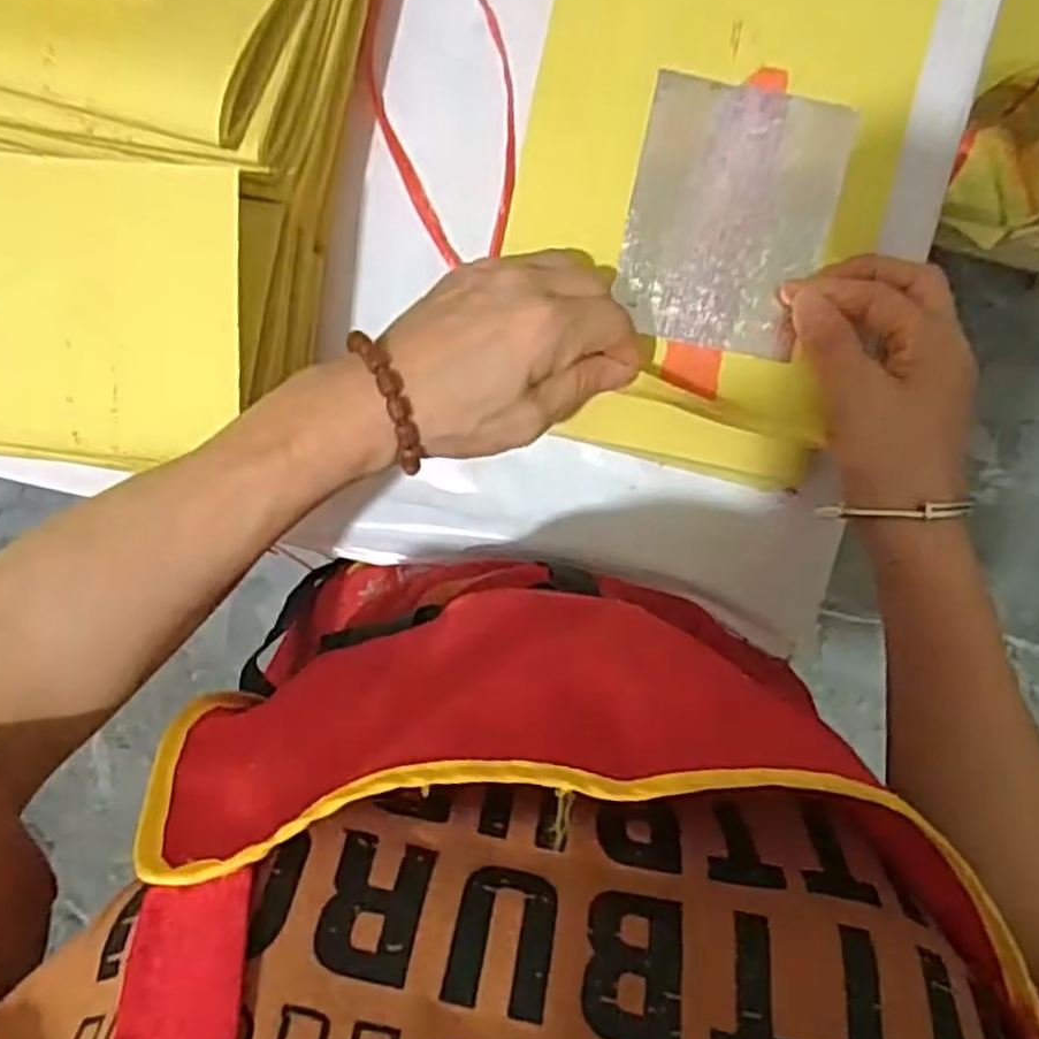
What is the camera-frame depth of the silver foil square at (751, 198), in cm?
38.3
